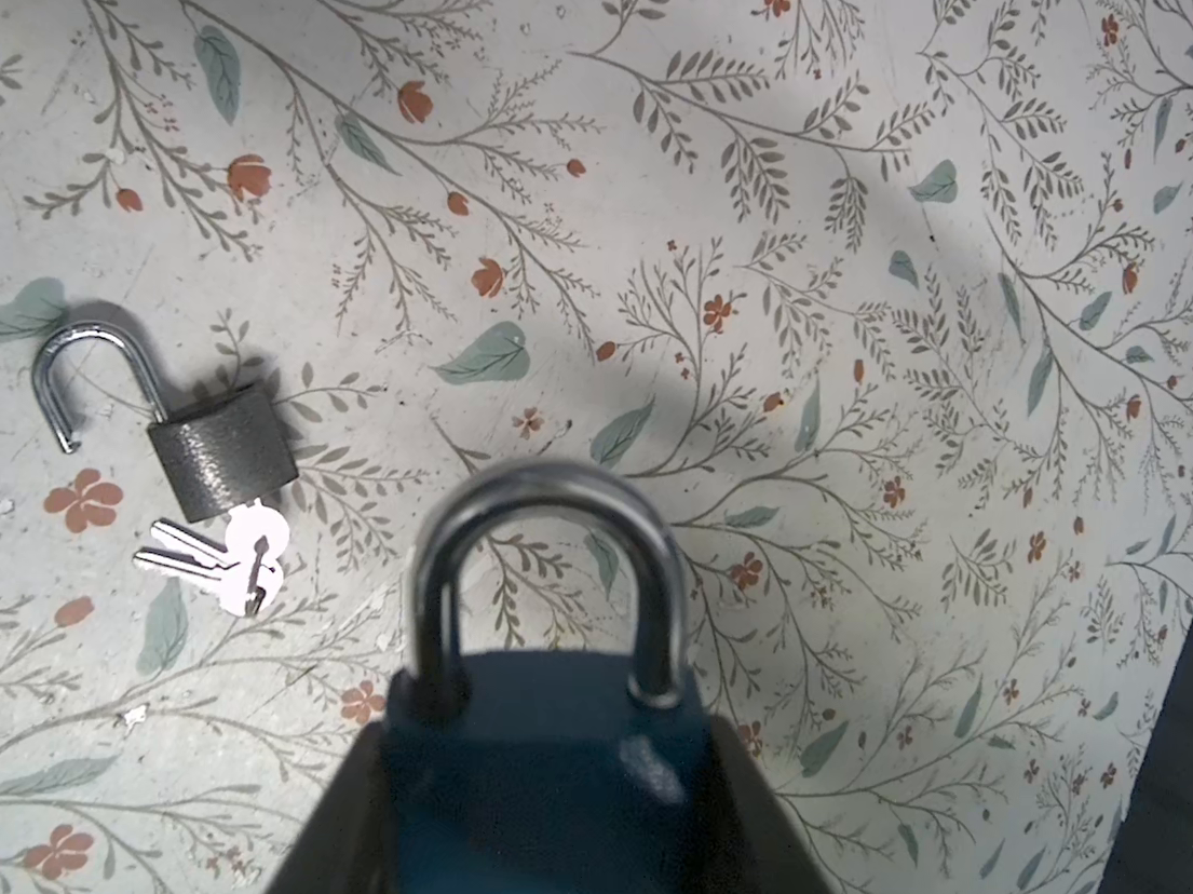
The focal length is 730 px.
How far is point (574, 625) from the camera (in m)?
0.27
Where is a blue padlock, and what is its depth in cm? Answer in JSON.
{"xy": [548, 753], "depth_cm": 7.7}
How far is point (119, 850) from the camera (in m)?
0.21
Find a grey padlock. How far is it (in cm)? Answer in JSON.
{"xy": [225, 456], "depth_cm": 19.9}
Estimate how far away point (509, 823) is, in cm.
7.7
